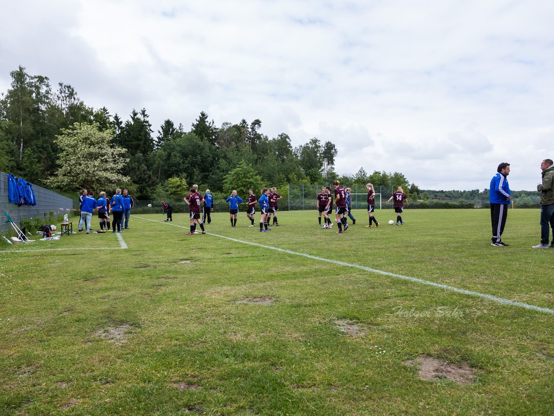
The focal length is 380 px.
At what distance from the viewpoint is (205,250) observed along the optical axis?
9.85m

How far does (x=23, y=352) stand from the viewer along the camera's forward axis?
316 centimetres

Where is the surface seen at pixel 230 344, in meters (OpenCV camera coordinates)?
(-0.40, 1.17, 3.26)

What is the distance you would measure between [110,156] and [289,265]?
4575 cm

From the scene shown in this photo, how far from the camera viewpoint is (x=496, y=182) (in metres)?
10.1

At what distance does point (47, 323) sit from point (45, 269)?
3.99 m

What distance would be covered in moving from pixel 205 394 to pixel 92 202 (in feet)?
52.0

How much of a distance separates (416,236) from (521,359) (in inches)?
389

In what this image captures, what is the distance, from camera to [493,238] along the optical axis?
9.80 m

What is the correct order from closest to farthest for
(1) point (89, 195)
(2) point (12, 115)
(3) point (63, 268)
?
(3) point (63, 268)
(1) point (89, 195)
(2) point (12, 115)

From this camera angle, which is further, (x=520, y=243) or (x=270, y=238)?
(x=270, y=238)

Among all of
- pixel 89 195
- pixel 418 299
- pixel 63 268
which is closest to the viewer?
pixel 418 299

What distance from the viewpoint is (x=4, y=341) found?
3.45 metres

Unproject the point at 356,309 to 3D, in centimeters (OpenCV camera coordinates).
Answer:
(87, 112, 420)

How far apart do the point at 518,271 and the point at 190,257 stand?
6.32m

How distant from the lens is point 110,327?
12.4 ft

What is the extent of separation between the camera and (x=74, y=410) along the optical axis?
230cm

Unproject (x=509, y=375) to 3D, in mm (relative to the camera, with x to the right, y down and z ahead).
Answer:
(1586, 1141, 2616)

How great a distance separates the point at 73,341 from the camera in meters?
3.42

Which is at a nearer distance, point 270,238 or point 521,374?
point 521,374

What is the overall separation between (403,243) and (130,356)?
8.76 meters

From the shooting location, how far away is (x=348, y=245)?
408 inches

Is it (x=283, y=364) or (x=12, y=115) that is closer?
(x=283, y=364)
